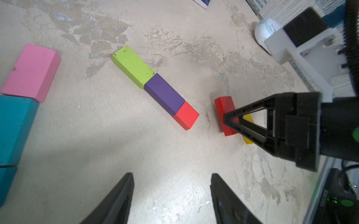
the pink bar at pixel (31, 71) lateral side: left
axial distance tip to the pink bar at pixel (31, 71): 3 inches
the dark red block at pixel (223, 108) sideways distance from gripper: right 3 inches
